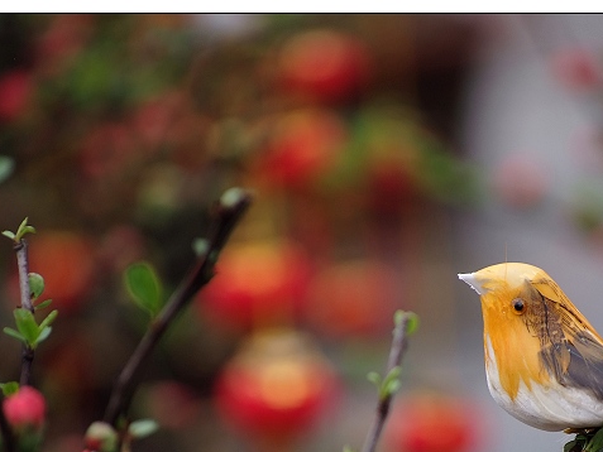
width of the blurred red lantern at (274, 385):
8.1 centimeters.
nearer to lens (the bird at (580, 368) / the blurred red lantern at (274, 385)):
The bird.
